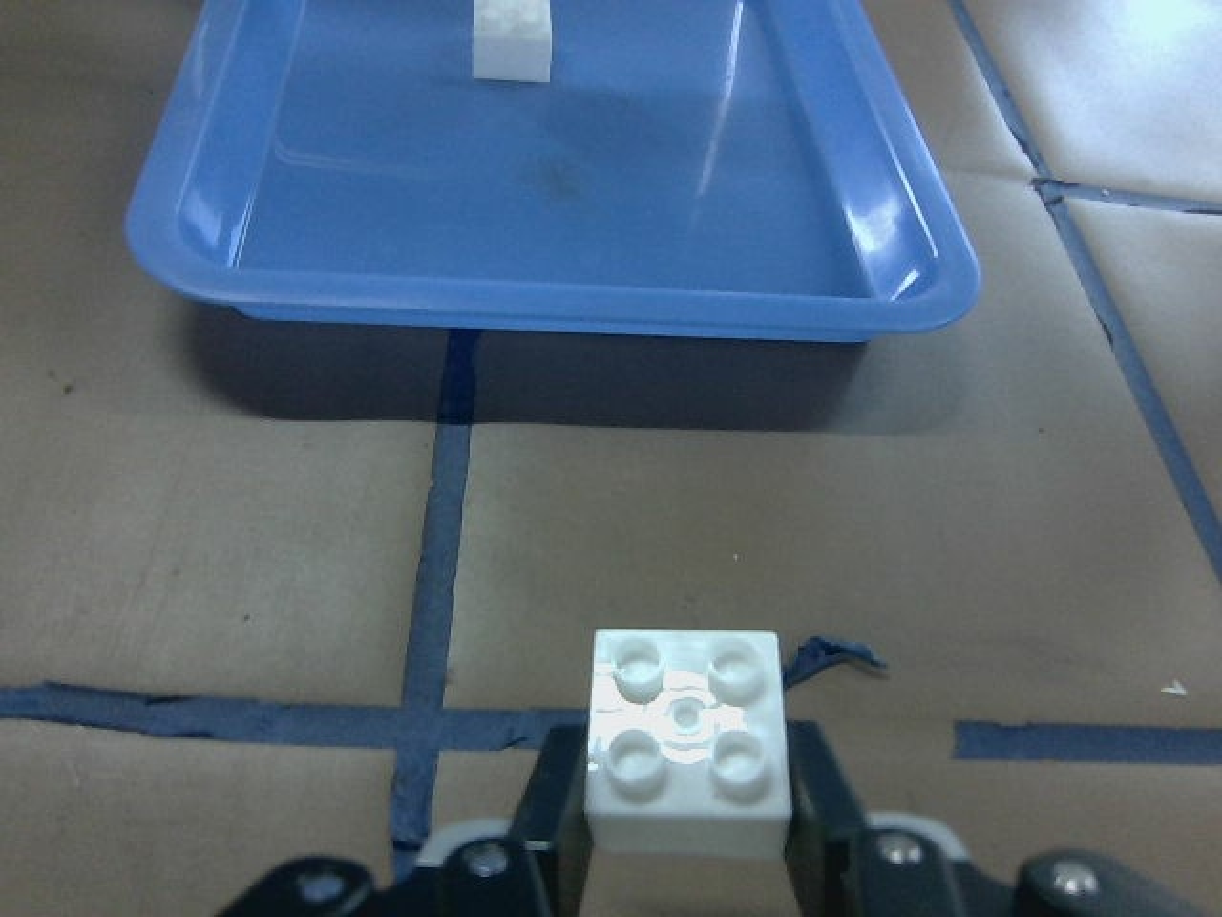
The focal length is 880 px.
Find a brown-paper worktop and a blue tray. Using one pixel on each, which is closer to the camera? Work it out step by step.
Brown-paper worktop: at (230, 572), depth: about 22.6 cm
Blue tray: at (554, 306), depth: about 25.4 cm
Comparison: 22.6 < 25.4
Closer: brown-paper worktop
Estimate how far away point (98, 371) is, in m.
0.26
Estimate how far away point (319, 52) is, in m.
0.37
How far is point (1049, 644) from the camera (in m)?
0.24
